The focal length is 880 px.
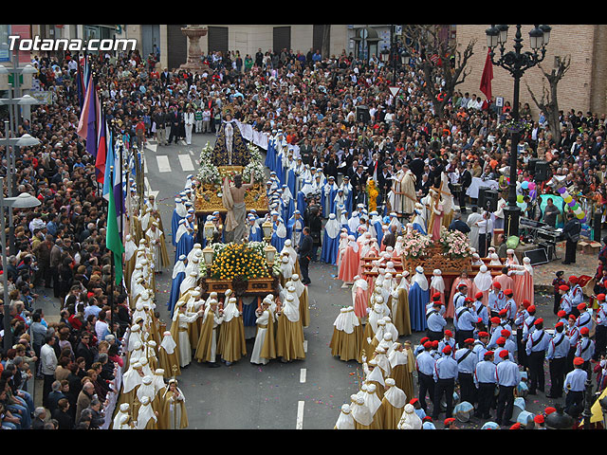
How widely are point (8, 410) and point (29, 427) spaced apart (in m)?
0.52

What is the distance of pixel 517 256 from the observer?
23062mm

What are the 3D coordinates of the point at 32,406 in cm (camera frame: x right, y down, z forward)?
(-407, 269, 1331)

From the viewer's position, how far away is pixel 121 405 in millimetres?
12438

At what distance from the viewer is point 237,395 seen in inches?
639

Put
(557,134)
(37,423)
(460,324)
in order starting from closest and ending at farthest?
1. (37,423)
2. (460,324)
3. (557,134)

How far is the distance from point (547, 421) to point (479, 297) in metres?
5.21

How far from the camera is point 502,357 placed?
14.7m

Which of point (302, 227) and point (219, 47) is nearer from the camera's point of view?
point (302, 227)

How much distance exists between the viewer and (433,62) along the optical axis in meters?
40.2

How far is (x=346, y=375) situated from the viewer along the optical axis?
56.0 feet

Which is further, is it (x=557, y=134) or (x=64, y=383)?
(x=557, y=134)

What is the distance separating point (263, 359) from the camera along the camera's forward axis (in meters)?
17.4

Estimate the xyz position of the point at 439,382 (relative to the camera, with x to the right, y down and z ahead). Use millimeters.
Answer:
(2309, 2631, 15016)

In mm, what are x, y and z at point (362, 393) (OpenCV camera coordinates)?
(911, 2557, 13594)

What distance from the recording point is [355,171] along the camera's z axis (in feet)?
92.8

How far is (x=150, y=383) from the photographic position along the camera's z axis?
536 inches

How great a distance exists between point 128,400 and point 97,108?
11.1m

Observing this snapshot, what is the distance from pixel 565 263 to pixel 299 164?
9556 mm

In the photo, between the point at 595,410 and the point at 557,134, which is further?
the point at 557,134

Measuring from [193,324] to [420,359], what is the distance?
4.76 meters

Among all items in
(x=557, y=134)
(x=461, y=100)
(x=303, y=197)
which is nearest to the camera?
(x=303, y=197)

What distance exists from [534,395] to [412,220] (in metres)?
7.94
